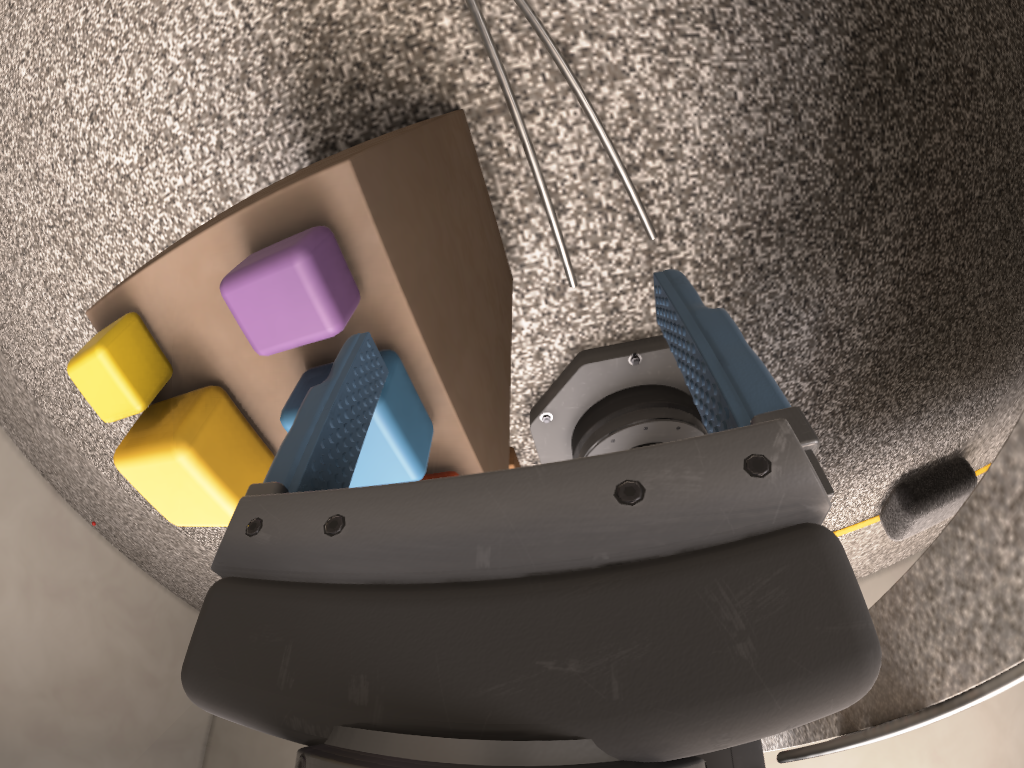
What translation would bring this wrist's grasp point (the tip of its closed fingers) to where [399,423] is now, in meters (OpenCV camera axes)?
(-0.059, 0.043, 0.072)

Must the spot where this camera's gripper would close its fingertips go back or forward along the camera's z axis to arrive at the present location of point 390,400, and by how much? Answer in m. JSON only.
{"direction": "forward", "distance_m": 0.066}

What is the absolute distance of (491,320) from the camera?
0.459 metres

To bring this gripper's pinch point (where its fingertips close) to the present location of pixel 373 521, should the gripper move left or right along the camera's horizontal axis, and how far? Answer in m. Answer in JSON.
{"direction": "left", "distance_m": 0.023}

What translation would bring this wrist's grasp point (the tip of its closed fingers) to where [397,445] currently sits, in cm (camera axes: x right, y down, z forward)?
(-6.1, 5.5, 7.2)

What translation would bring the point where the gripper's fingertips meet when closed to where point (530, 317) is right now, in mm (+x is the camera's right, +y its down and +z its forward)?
(34, -99, 627)

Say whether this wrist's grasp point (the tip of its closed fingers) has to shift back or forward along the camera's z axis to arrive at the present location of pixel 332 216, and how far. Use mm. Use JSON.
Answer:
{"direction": "forward", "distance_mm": 41}

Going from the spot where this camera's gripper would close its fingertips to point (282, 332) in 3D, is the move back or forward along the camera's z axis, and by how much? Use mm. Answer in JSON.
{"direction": "forward", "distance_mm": 38}

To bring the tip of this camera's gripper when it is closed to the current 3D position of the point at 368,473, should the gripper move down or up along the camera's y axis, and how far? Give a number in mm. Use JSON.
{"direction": "down", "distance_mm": 74}

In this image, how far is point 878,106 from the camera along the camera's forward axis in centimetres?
46.4

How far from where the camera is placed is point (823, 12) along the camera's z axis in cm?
38.3

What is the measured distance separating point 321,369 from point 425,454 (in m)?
0.081

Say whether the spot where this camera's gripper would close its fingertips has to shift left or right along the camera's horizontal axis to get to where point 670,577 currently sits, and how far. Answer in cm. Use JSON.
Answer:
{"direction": "right", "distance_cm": 2.1}

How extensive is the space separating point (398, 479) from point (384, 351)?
7.4cm

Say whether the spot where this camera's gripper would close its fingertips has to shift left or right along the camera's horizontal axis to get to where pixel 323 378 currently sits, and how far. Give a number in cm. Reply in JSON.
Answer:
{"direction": "left", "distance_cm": 10.8}

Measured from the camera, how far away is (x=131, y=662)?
1502 millimetres

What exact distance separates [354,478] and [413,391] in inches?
2.51

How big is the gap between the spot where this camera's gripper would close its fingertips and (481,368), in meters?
0.220

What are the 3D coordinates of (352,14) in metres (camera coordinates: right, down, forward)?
(-0.235, -0.544, 0.442)

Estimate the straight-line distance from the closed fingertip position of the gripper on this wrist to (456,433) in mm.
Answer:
150
